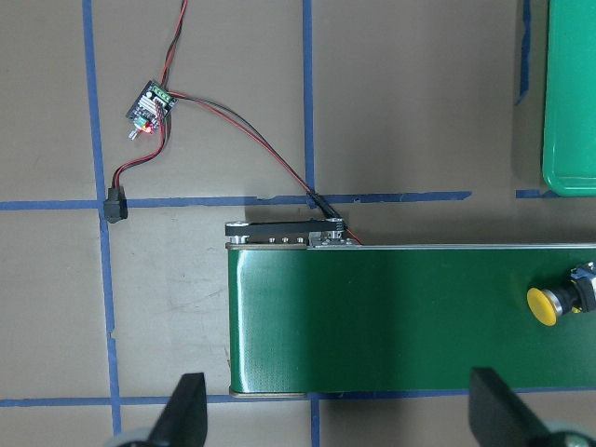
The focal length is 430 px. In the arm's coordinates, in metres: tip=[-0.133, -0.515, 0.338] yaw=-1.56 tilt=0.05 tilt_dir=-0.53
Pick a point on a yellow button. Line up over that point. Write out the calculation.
Yellow button: pixel (543, 309)
Going straight down, the gripper lands at: (308, 263)
Offset right in the image ≈ 0.231 m
Offset up in the image ≈ -0.049 m
Image right, in the arm's axes = (cos(yaw), sin(yaw)) = (cos(-1.56), sin(-1.56)) = (0.011, -1.000)
Image up, in the arm's axes = (-sin(yaw), cos(yaw)) = (1.000, 0.011)
Move = offset right × image right + offset up × image up = 0.231 × (0.011, -1.000) + (-0.049) × (1.000, 0.011) = (-0.046, -0.232) m
Target = tip + move = (-0.133, -0.515) + (-0.046, -0.232) = (-0.179, -0.747) m
Distance to move = √((-0.046)² + (-0.232)²) = 0.237 m
Lined up already (within 0.02 m)? 0.237 ≥ 0.02, so no
